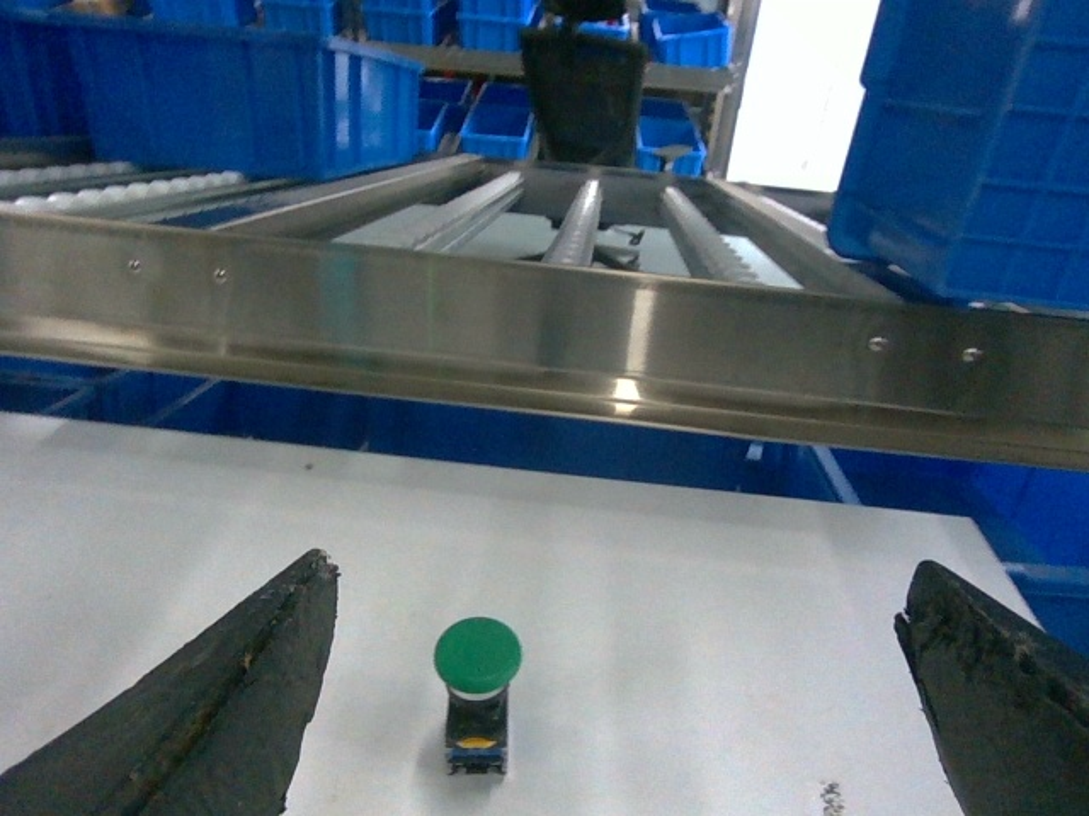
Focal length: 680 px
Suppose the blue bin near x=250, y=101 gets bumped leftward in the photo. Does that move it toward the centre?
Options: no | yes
no
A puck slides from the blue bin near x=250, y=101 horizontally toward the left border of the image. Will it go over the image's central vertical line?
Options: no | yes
no
